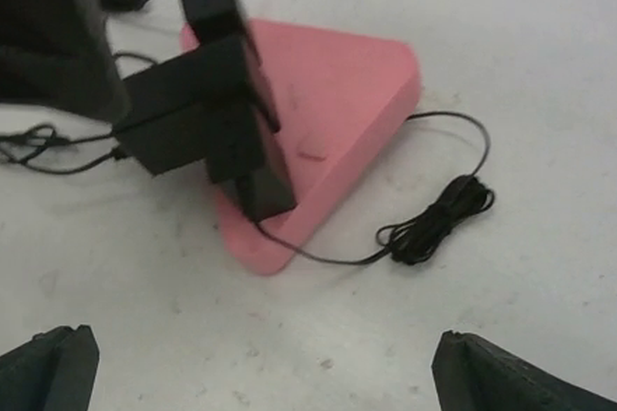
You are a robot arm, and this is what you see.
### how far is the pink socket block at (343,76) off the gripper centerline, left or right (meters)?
0.037m to the right or so.

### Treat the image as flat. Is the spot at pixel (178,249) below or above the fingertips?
In the image, the spot at pixel (178,249) is above the fingertips.

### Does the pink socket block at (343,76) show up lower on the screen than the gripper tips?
No.

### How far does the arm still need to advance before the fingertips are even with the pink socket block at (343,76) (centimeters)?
I'd say 18.4cm.

